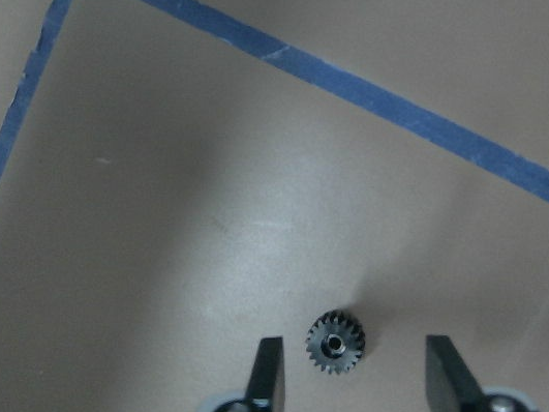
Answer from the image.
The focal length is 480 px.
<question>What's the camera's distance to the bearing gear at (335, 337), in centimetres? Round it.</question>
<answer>19 cm</answer>
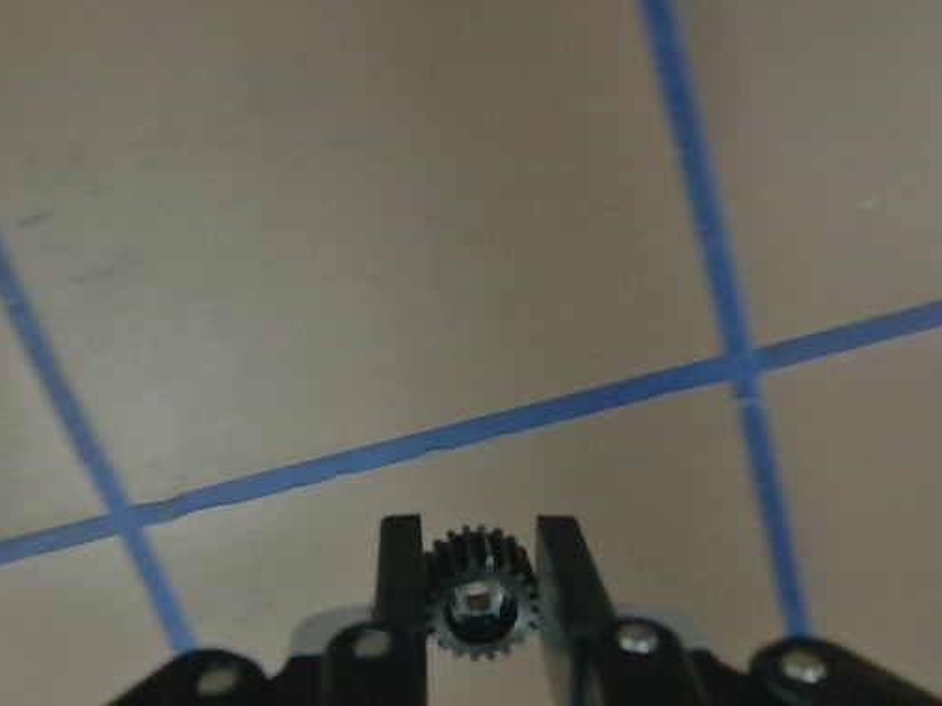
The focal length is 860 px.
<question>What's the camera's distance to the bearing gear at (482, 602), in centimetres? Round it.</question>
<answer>14 cm</answer>
